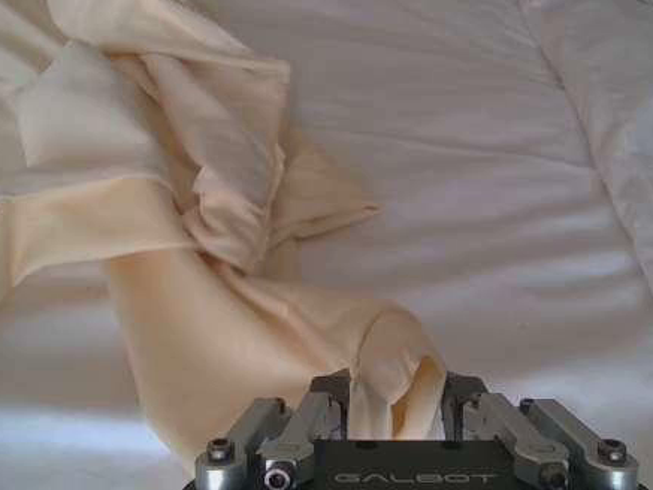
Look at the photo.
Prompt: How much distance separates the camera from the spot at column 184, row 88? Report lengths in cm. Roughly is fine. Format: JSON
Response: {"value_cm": 41}

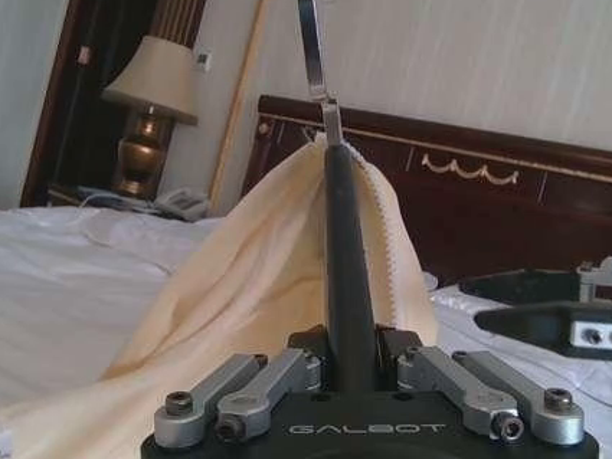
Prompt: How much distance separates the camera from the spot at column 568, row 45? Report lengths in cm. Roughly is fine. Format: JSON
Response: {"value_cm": 185}

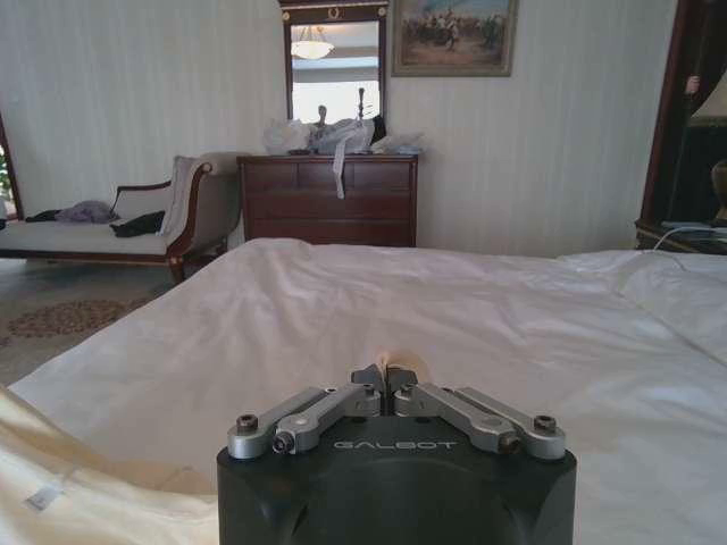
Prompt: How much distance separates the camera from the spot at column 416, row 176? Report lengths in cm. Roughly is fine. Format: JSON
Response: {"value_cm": 279}

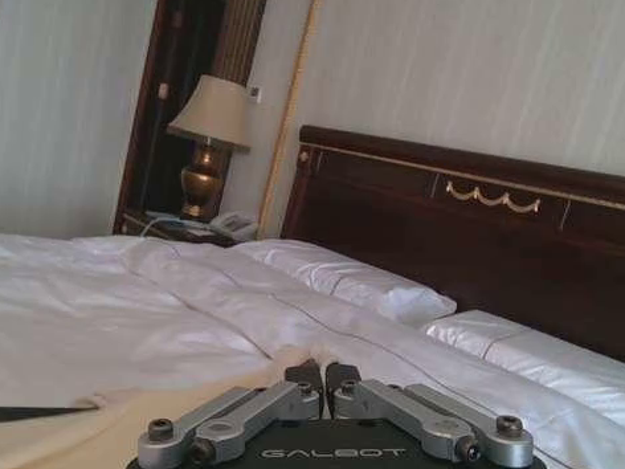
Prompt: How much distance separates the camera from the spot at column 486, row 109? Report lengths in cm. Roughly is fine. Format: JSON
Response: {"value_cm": 197}

